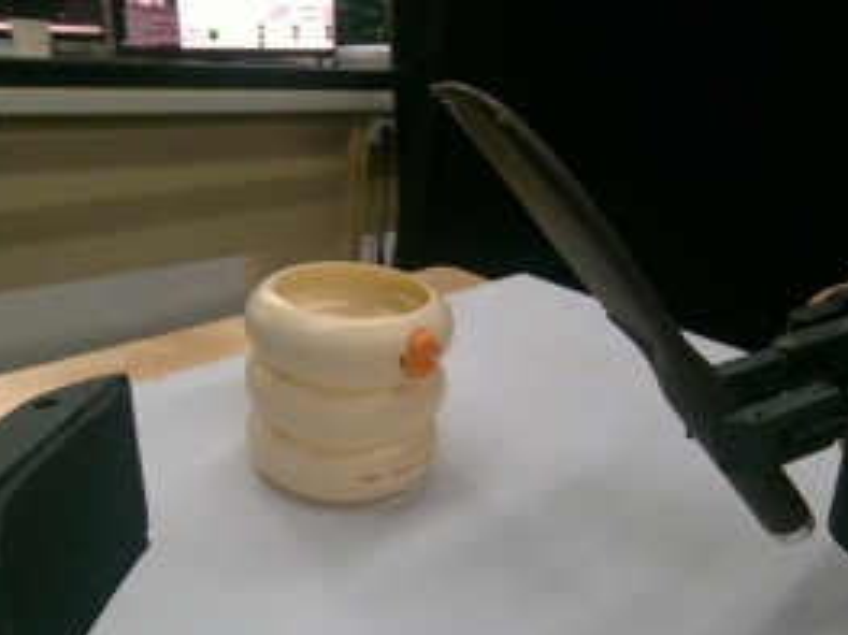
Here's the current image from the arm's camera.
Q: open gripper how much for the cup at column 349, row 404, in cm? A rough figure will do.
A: 10 centimeters
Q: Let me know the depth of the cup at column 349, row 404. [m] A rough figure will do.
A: 0.32 meters
